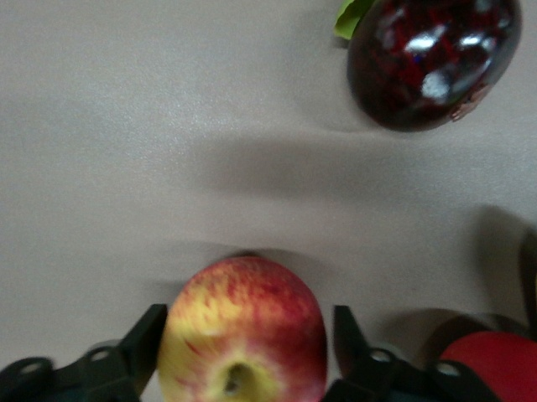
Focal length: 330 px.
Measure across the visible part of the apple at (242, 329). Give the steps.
Real size ~ 6.4 cm
Endpoints: (164, 329), (324, 329)
Size in pixels = 324 - 164 = 160 px
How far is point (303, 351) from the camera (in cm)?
12.3
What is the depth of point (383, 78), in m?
0.120
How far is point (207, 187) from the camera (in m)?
0.173
